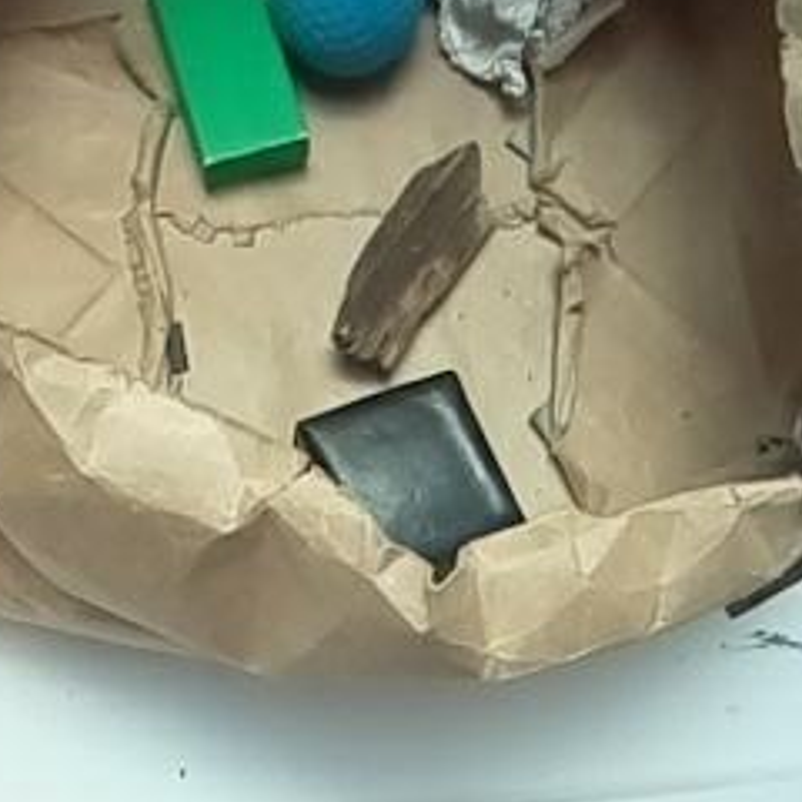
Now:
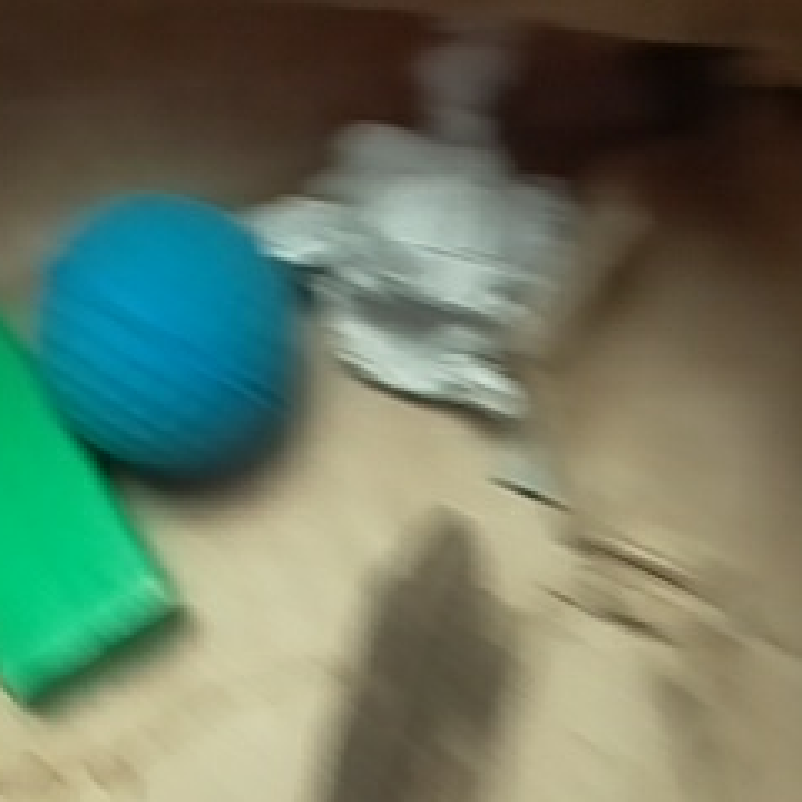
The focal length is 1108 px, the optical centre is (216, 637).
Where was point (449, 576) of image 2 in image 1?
[467, 184]
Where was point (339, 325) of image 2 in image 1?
[447, 25]
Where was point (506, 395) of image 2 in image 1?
[523, 89]
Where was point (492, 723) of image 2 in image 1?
[463, 265]
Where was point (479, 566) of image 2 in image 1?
[483, 183]
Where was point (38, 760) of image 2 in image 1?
[201, 216]
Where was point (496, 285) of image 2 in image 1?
[539, 22]
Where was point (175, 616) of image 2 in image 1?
[303, 161]
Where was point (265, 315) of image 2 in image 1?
[412, 2]
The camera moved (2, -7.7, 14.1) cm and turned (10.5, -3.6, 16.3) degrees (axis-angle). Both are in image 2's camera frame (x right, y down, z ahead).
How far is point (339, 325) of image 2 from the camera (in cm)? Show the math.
Match in image 1: (447, 25)
Lens distortion: too large to triangulate
Depth ≈ 18.1 cm
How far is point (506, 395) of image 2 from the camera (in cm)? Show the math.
Match in image 1: (523, 89)
Lens distortion: too large to triangulate
Depth ≈ 17.2 cm
